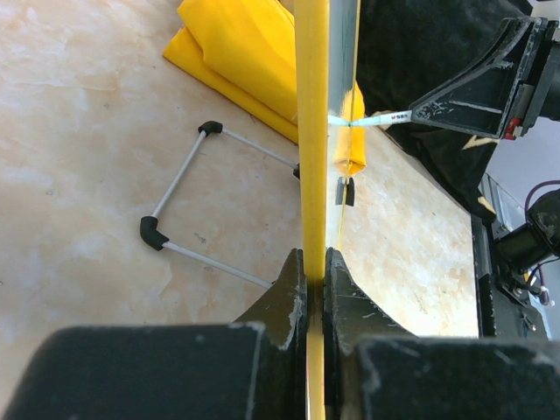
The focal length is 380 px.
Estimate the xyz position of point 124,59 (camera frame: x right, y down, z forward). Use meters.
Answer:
(-0.143, -0.140, 0.364)

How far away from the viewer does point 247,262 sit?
300 mm

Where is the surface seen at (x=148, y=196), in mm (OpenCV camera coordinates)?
(-96, -10, 287)

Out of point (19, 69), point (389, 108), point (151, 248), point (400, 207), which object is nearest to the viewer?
point (151, 248)

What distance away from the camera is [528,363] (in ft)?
0.096

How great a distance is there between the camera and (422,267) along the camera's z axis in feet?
1.445

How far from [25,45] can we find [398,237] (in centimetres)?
40.2

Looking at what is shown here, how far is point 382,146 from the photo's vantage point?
0.588 m

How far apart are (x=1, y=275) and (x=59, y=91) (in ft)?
0.512

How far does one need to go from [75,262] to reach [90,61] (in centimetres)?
19.5

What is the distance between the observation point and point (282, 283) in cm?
10.6

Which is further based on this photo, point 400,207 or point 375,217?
point 400,207

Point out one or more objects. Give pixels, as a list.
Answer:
- wire stand (192,200)
- white marker (369,120)

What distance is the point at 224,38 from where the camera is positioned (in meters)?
0.390

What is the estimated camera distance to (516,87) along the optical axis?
0.298m

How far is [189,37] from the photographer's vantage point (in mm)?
398

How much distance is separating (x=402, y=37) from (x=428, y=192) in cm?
24.0

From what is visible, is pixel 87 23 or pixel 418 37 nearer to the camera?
pixel 87 23
